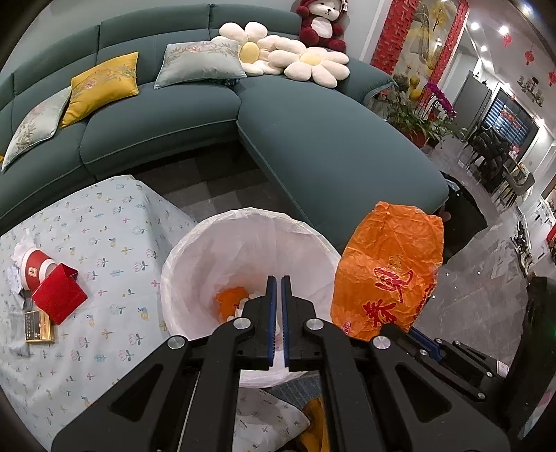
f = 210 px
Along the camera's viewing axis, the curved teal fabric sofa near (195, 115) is 71.1cm out.
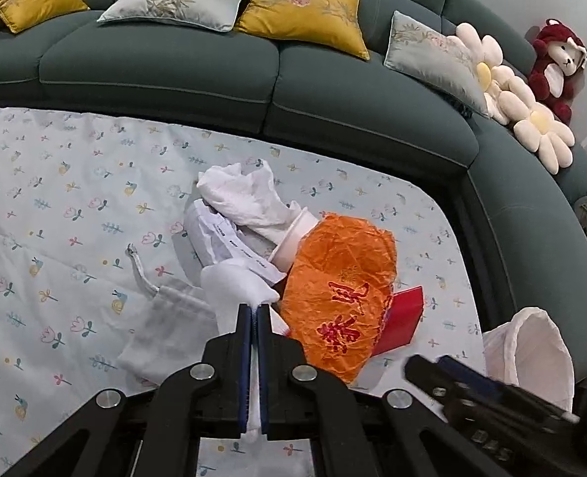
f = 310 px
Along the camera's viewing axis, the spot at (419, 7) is 100.4cm out.
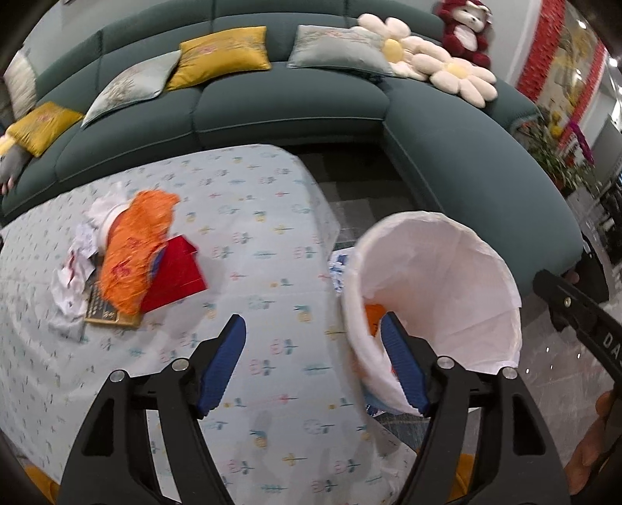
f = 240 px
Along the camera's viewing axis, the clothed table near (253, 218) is 29.6cm out.
